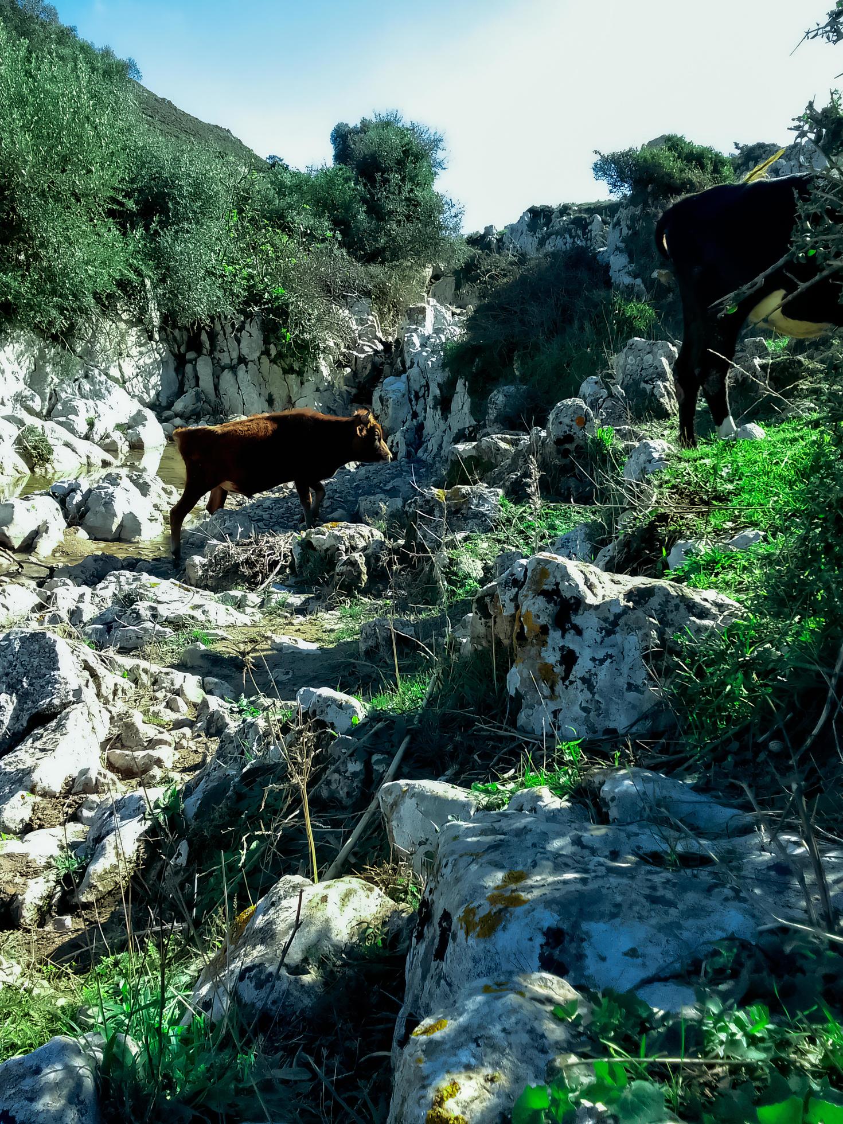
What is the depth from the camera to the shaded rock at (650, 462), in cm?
521.9
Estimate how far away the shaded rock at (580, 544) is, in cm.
519.1
